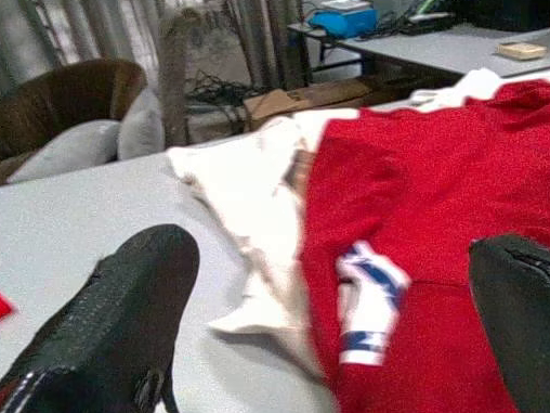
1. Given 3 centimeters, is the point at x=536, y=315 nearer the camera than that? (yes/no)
No.
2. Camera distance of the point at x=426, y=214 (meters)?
0.29 meters.
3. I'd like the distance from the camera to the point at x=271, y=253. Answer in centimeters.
33 centimeters.
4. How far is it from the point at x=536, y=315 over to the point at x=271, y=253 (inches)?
10 inches.
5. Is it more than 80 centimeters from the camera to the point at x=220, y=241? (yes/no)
No.
